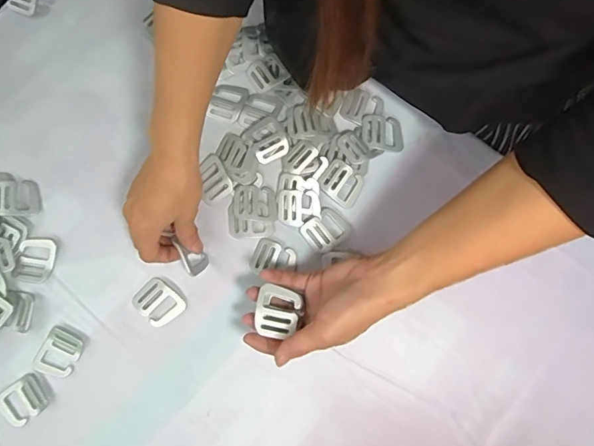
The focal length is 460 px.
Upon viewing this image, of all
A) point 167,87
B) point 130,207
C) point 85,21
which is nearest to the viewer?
point 167,87

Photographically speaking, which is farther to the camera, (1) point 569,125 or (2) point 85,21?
(2) point 85,21

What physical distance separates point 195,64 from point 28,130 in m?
0.284

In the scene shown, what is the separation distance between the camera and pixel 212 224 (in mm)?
497

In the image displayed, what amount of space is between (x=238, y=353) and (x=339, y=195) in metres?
0.194

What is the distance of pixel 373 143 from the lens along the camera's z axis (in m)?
0.504

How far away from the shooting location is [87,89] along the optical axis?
539 mm

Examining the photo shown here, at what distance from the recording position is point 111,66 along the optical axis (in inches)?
21.38

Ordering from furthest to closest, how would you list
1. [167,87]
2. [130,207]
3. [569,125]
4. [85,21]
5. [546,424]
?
[85,21], [546,424], [130,207], [167,87], [569,125]

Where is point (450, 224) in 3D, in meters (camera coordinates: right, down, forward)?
(0.116, 0.000, 0.352)

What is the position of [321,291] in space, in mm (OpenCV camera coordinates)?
(23, 62, 429)

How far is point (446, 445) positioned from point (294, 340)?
20.4cm

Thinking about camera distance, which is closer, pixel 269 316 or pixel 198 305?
pixel 269 316

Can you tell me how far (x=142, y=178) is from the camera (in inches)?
16.49

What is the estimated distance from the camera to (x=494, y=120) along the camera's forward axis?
0.447 meters

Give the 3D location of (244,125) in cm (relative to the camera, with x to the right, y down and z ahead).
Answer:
(-5.9, -11.0, 52.0)

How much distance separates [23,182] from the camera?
0.508 meters

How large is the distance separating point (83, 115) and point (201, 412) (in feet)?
1.156

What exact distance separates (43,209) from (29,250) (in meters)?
0.044

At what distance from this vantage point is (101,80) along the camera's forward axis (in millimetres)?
540

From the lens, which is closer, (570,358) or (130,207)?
(130,207)

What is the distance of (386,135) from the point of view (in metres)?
0.511

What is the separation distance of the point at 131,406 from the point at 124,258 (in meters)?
0.148
